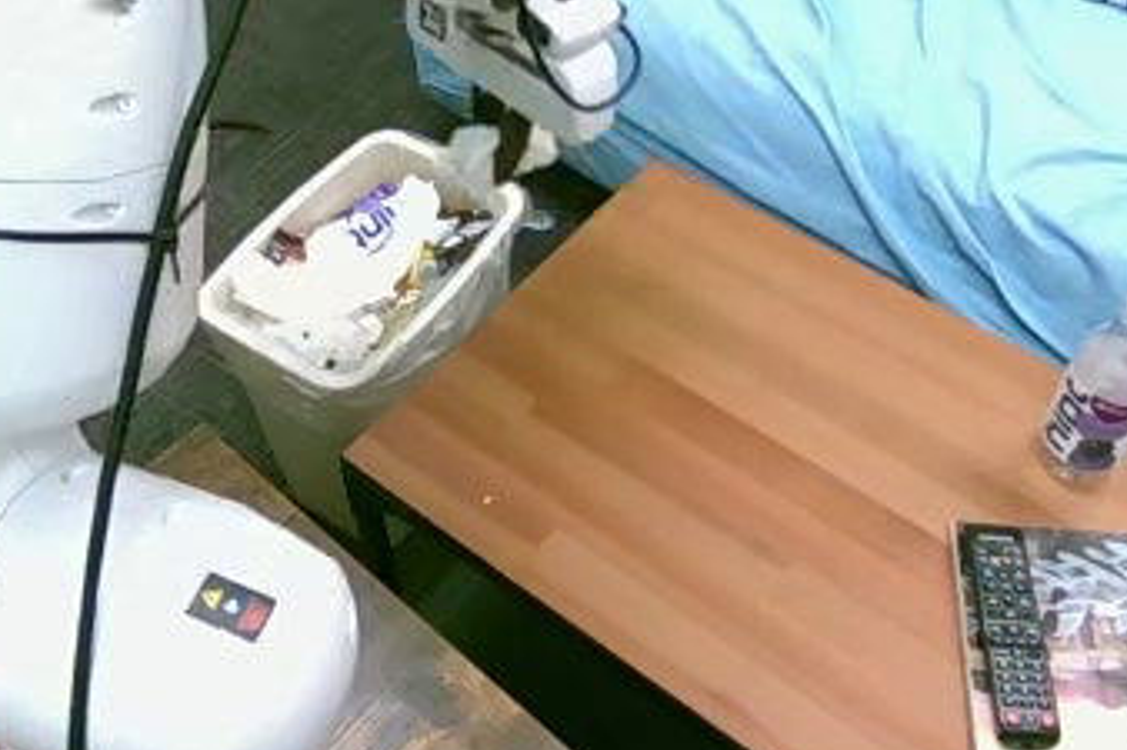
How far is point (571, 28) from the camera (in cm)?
90.7
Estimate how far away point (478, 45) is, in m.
0.998
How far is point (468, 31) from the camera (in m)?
1.000
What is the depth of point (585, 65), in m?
0.926
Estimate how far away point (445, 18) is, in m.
1.015
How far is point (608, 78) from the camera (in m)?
0.946
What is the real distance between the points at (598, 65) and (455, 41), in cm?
14.1
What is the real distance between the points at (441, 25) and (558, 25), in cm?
14.8
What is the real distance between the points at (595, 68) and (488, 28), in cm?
8.9
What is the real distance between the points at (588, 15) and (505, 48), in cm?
8.8
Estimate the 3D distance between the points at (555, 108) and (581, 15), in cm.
7.9
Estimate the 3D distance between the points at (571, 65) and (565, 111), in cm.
4.6
